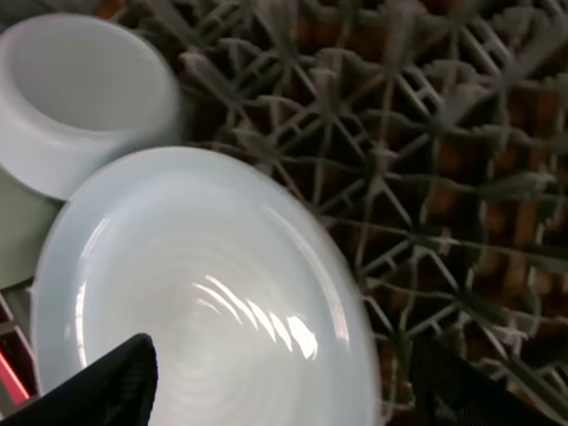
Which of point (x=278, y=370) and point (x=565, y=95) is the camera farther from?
point (x=565, y=95)
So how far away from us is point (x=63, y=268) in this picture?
around 19 centimetres
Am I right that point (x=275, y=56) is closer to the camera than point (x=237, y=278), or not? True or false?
false
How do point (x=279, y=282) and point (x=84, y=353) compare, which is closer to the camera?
point (x=279, y=282)
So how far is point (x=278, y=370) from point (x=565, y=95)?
around 25 centimetres
